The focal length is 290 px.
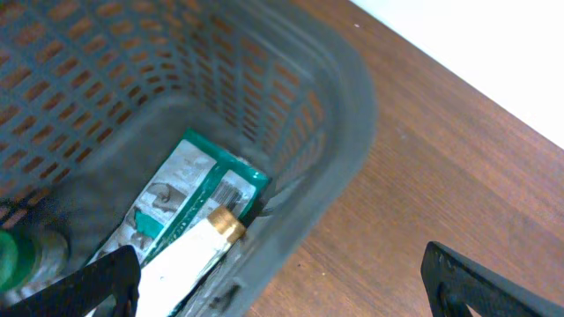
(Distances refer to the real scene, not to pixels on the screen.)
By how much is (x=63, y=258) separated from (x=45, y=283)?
0.037 m

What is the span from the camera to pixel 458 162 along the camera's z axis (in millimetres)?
475

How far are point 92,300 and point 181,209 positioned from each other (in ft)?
1.033

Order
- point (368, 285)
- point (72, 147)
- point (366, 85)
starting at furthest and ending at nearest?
point (368, 285)
point (72, 147)
point (366, 85)

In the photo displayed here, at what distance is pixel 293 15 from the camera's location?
0.615ft

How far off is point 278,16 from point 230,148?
0.243 m

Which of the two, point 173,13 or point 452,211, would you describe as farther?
point 452,211

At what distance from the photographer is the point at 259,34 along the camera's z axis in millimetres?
209

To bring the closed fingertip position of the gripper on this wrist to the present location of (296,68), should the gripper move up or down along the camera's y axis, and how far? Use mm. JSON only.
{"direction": "up", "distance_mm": 100}

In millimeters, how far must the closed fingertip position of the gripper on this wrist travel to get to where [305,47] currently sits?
145

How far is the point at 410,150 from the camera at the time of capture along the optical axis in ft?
1.559

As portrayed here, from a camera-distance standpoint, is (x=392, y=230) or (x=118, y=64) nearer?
(x=118, y=64)

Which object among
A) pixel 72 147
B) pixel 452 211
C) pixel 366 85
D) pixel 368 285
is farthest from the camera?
pixel 452 211

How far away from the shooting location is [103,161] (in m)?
0.395

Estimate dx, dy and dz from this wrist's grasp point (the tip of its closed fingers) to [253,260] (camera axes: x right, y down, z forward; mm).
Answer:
(-14, 16, 46)

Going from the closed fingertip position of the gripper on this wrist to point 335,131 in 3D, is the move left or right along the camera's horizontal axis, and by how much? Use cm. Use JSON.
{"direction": "right", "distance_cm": 3.3}

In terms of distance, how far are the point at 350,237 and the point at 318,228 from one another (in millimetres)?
50

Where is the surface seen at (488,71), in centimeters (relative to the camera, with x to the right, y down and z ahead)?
(35.0, -14.8, 48.1)

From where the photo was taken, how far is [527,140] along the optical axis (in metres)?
0.494

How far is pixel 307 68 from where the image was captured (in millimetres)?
201

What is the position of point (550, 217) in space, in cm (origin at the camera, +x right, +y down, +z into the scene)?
(43.4, 9.6, 45.9)

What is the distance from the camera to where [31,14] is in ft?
0.778

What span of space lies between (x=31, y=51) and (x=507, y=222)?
649 mm

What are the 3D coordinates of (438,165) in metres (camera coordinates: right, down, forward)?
(0.257, 0.010, 0.471)

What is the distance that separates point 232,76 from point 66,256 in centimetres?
31.5

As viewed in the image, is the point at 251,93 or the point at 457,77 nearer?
the point at 251,93

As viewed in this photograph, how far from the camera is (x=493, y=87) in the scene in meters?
0.497
